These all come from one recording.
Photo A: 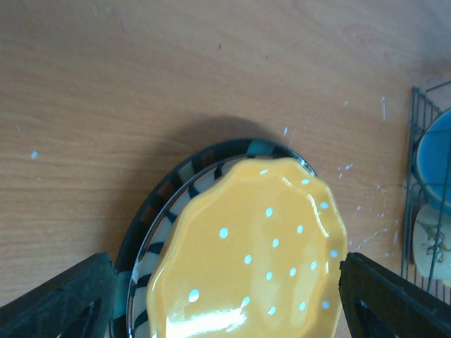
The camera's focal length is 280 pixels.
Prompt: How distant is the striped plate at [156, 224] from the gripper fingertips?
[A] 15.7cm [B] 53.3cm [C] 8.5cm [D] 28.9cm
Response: [C] 8.5cm

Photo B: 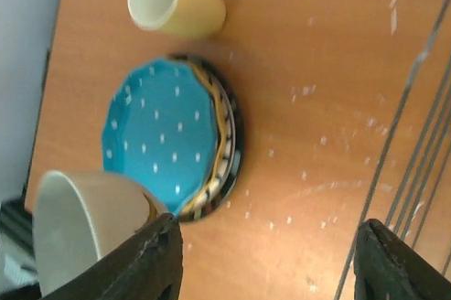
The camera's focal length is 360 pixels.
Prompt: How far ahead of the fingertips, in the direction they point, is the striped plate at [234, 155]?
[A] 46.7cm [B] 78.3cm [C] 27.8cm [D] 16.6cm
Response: [C] 27.8cm

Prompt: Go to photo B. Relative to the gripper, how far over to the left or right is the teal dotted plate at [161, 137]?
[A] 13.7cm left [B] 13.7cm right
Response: [A] 13.7cm left

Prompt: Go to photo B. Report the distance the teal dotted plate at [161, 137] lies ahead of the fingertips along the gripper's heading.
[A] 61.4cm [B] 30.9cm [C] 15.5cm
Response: [B] 30.9cm

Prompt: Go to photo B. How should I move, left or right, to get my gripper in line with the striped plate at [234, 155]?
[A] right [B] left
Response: [B] left

